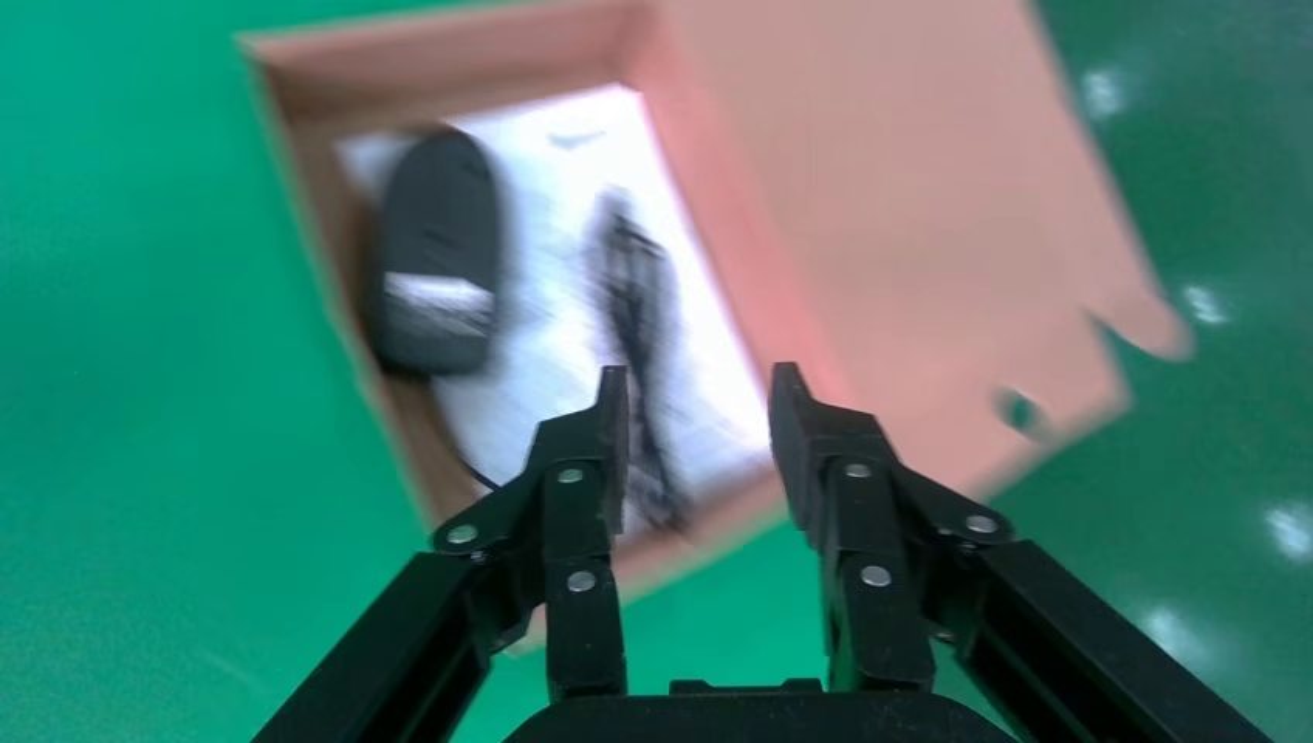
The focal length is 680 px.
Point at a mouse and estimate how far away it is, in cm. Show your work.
Location: (437, 256)
Opposite edges: (425, 376), (448, 127)
Size in the image = sqrt((448 - 425)^2 + (376 - 127)^2) = 250 px
Real size: about 11.0 cm
Distance from the camera = focal length * real size / size in the image = 680 * 11.0 / 250 = 29.9 cm
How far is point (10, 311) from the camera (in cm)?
25.1
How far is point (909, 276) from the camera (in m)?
0.33
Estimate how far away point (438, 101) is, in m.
0.33
